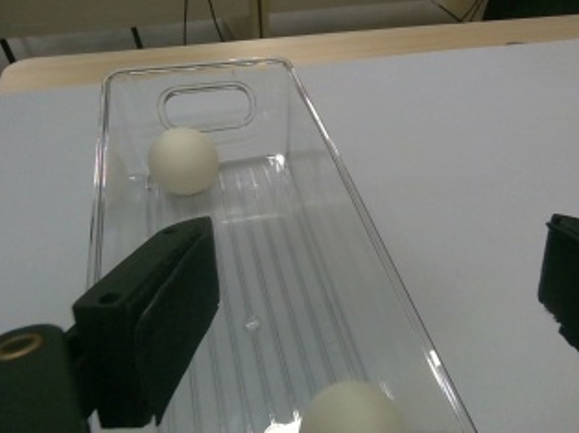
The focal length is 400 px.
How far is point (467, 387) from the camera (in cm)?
19.1
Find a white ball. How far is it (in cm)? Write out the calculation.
Position in the image: (183, 152)
Endpoints: (148, 161), (218, 161)
Size in the image = 218 - 148 = 70 px
Real size ~ 4.0 cm
Depth = focal length * real size / size in the image = 400 * 4.0 / 70 = 22.9 cm
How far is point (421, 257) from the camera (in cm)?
24.1
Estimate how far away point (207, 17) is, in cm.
123.4
